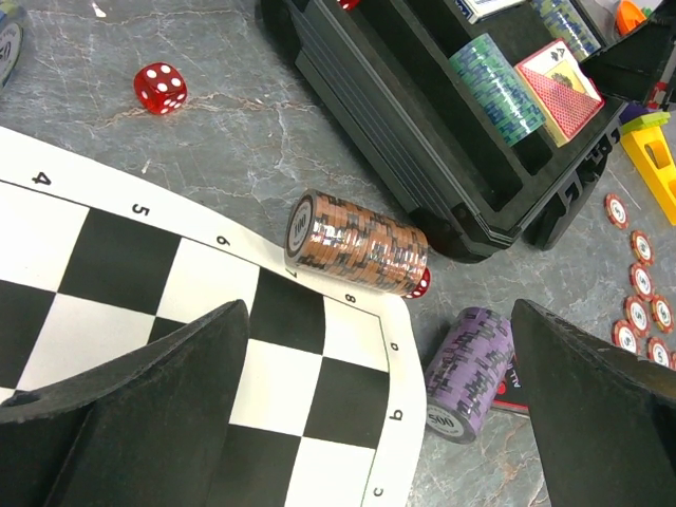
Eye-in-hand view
<question>In which lateral direction, left or right, does the red die at (x=162, y=92) sit relative to the gripper?</question>
<answer>Left</answer>
<question>Approach-axis distance from fingertips to the red die at (x=162, y=92), please.</question>
<answer>0.113 metres</answer>
